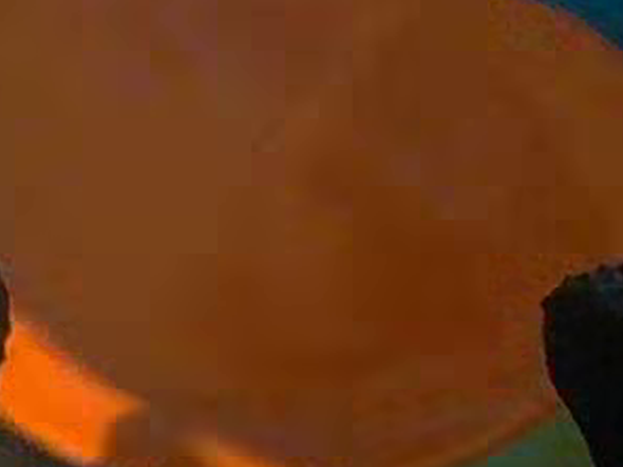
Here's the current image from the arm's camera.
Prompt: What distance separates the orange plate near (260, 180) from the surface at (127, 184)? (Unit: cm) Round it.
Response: roughly 4 centimetres

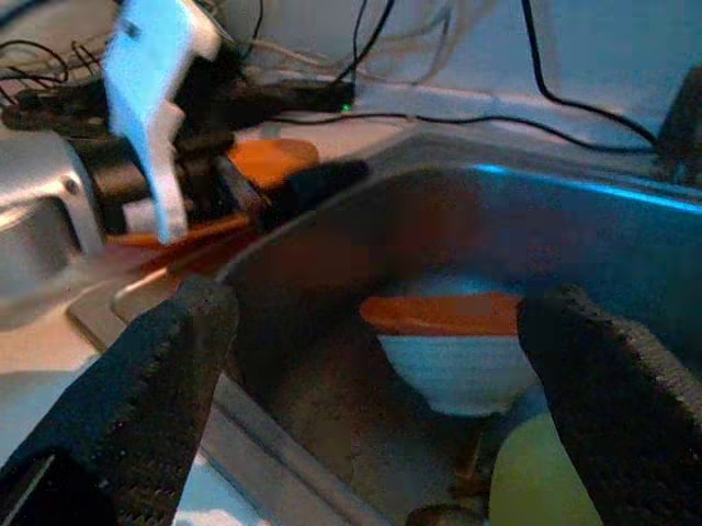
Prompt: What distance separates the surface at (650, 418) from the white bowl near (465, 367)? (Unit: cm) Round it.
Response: roughly 29 centimetres

